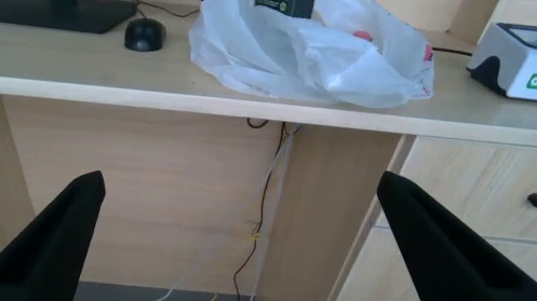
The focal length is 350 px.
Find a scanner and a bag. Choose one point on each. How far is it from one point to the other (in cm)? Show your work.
Scanner: at (521, 62), depth ~ 40.0 cm
Bag: at (316, 50), depth ~ 27.1 cm
Offset in the image plane ~ 27.6 cm
Depth offset = 40.0 - 27.1 = 12.9 cm
Total distance = sqrt(offset in the image plane**2 + depth offset**2) = sqrt(27.6**2 + 12.9**2) = 30.5 cm
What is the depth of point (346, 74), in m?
0.29
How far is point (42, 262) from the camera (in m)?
0.08
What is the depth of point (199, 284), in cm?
119.8
